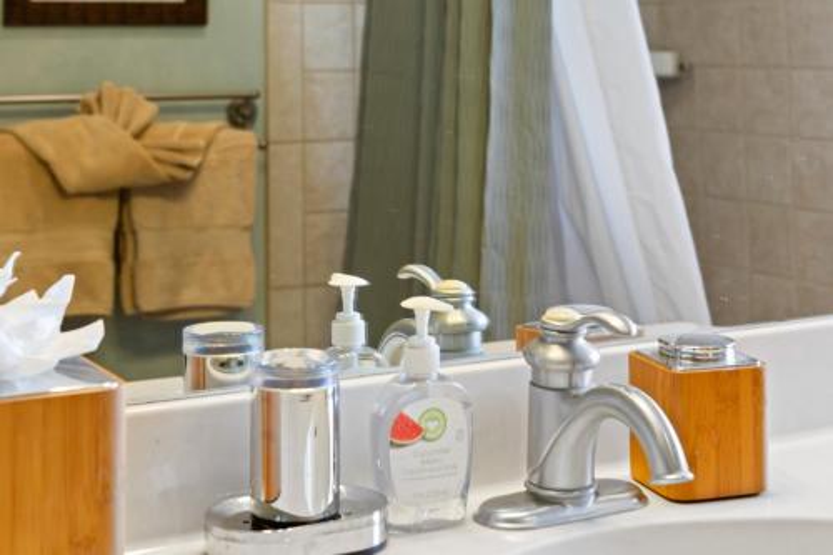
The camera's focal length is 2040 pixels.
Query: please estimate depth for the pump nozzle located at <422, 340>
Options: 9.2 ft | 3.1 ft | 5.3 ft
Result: 5.3 ft
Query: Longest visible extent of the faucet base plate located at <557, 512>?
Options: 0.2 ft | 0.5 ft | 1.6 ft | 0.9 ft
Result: 0.5 ft
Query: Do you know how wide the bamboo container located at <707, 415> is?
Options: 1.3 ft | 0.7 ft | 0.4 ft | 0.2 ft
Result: 0.4 ft
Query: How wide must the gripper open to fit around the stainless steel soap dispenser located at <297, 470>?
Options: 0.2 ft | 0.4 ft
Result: 0.4 ft
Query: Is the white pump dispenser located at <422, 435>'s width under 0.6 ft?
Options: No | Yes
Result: Yes
